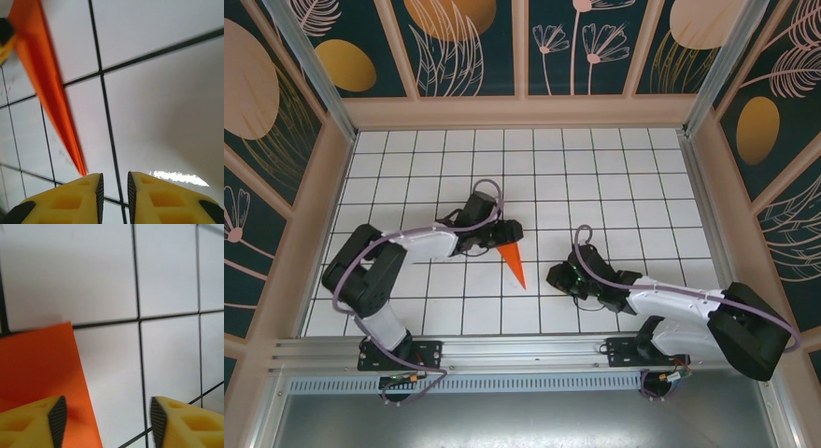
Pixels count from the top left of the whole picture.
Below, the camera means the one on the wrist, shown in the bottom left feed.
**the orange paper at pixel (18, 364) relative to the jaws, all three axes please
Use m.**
The move is 0.048 metres to the left, 0.016 metres up and 0.012 metres forward.

